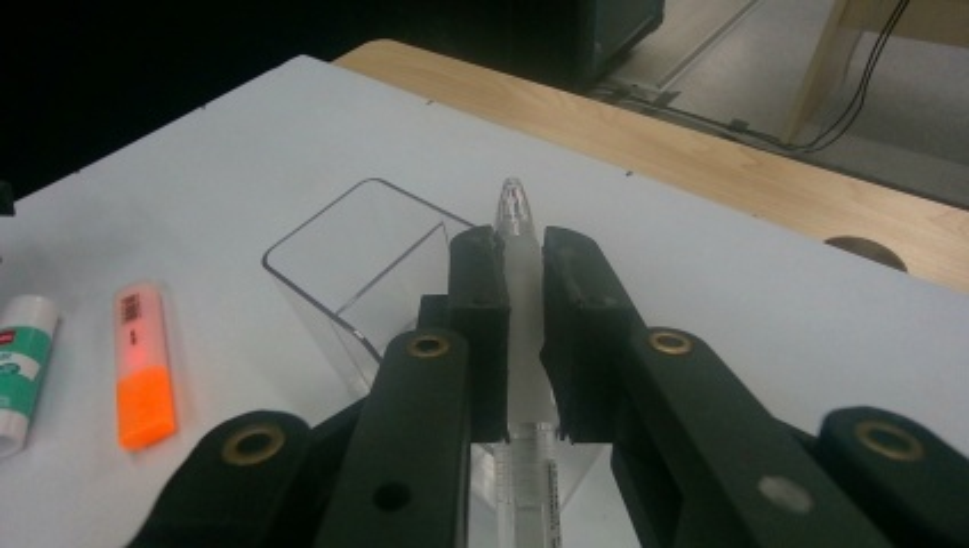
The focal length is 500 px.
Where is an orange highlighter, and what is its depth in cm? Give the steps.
Pixel: (147, 405)
Edge pixels: (118, 367), (168, 363)
Apparent span = sqrt((168 - 118)^2 + (367 - 363)^2) = 50 px
Actual span: about 2.6 cm
Depth = focal length * actual span / apparent span = 500 * 2.6 / 50 = 26.0 cm
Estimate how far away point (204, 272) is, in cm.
33.7
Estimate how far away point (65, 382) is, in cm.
28.7
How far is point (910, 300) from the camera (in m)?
0.268
